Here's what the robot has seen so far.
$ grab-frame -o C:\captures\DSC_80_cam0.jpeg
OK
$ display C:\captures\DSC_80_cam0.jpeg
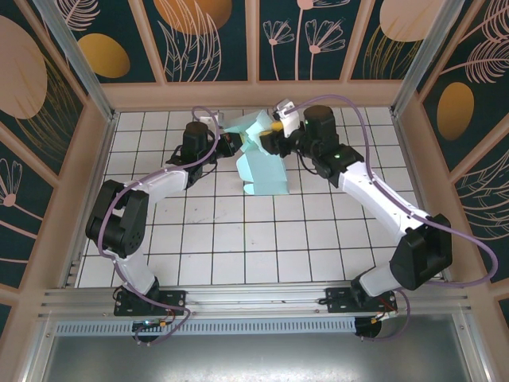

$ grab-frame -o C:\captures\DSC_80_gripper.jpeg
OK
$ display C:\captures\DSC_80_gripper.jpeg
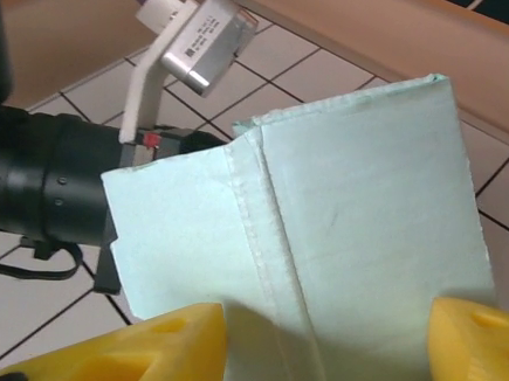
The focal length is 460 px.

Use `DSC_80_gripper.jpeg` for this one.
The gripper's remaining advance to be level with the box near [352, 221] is 0.6 cm.
